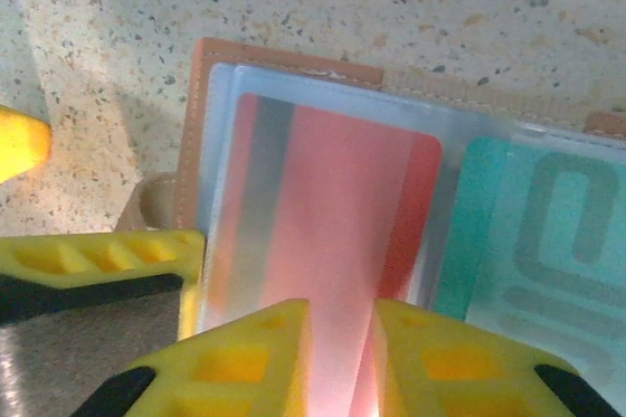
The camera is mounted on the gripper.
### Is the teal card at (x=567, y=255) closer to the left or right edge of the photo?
right

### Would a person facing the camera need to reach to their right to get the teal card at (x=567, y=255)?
no

